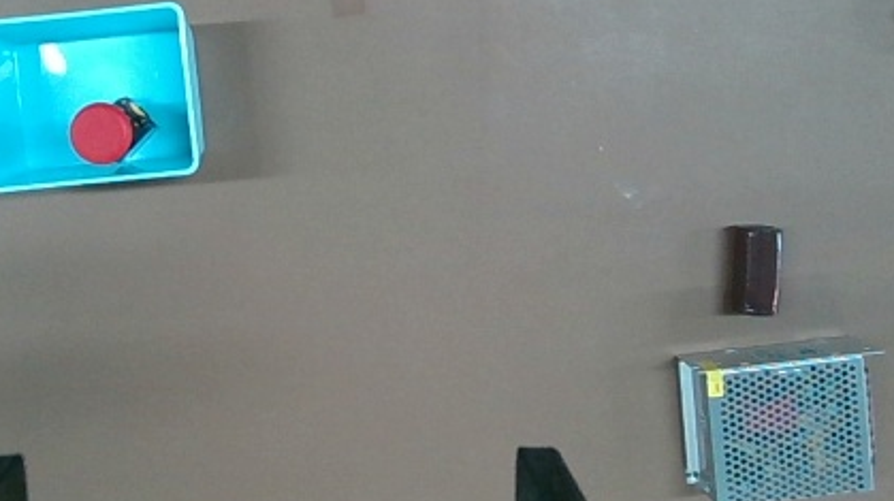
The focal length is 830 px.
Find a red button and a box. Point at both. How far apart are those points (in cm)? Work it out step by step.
Red button: at (101, 128), depth ≈ 51.2 cm
Box: at (35, 69), depth ≈ 58.7 cm
Offset in the image plane ≈ 8.2 cm
Depth offset = 58.7 - 51.2 = 7.5 cm
Total distance = √(offset in the image plane² + depth offset²) = √(8.2² + 7.5²) = 11.1 cm
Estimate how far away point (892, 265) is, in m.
0.591
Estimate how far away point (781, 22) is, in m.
0.581
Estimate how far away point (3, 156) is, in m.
0.555
